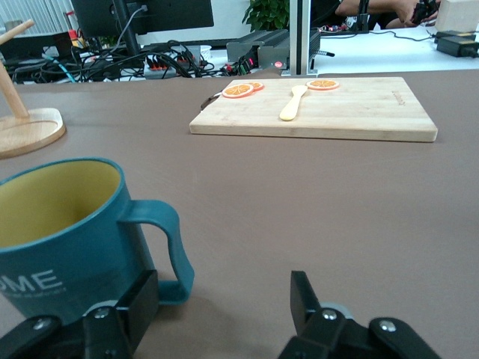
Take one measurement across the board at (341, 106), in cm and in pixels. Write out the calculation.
Actual size ≈ 35.7 cm
Opposite edges: (204, 102), (424, 110)
Size in pixels = sqrt((424 - 204)^2 + (110 - 102)^2) = 220 px
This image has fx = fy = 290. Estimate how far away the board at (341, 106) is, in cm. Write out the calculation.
Distance from the camera = focal length * actual size / size in pixels = 290 * 35.7 / 220 = 47.1 cm
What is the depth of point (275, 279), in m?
0.212
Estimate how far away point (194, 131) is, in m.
0.438
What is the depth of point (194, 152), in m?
0.392
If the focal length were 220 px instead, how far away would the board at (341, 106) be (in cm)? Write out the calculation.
Distance from the camera = focal length * actual size / size in pixels = 220 * 35.7 / 220 = 35.7 cm
